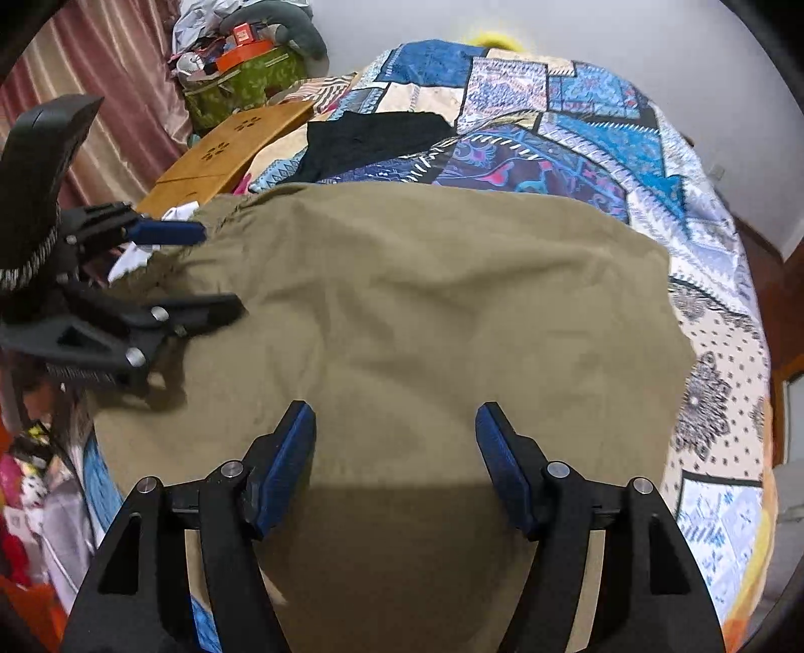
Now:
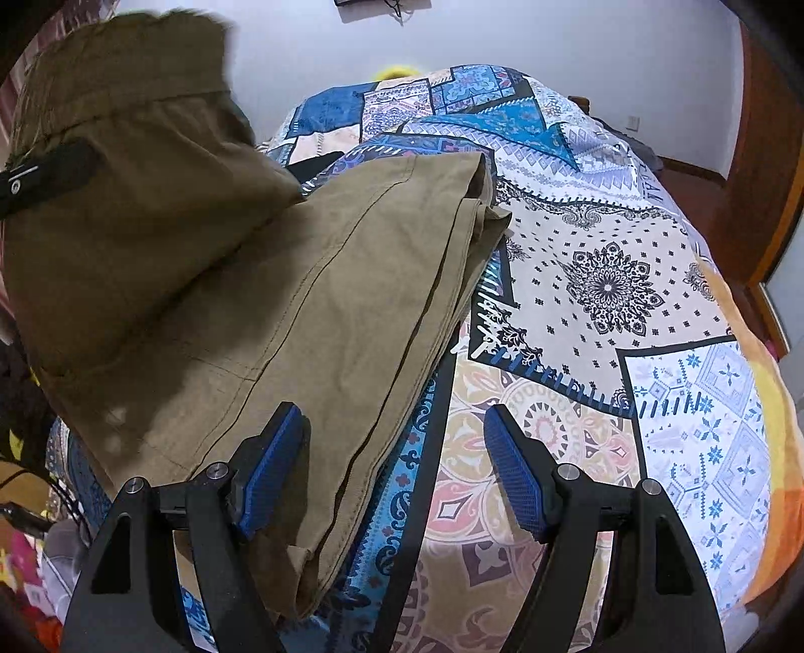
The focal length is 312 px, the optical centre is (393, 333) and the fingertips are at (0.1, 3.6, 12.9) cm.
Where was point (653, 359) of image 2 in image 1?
[702, 487]
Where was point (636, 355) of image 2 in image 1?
[693, 479]
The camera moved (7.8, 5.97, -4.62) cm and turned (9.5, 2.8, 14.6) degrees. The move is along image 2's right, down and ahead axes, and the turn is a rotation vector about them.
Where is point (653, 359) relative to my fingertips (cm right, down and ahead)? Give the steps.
Match in image 1: (702, 487)
Lens distortion: too large to triangulate
Depth ≈ 17.0 cm
Right of the camera ≈ 19.3 cm
Down from the camera ≈ 1.9 cm
From the fingertips = (right, down, depth) - fingertips = (19.3, 1.9, 17.0) - (0.1, 3.6, 12.9) = (19.2, -1.7, 4.1) cm
Between the fingers? no
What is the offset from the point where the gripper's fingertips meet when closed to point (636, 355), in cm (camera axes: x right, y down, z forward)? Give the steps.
Match in image 1: (693, 479)
Lens distortion: too large to triangulate
Depth ≈ 17.9 cm
Right of the camera ≈ 18.1 cm
Down from the camera ≈ 1.6 cm
From the fingertips = (right, down, depth) - fingertips = (18.1, 1.6, 17.9) - (0.1, 3.6, 12.9) = (18.0, -2.0, 5.0) cm
Between the fingers? no
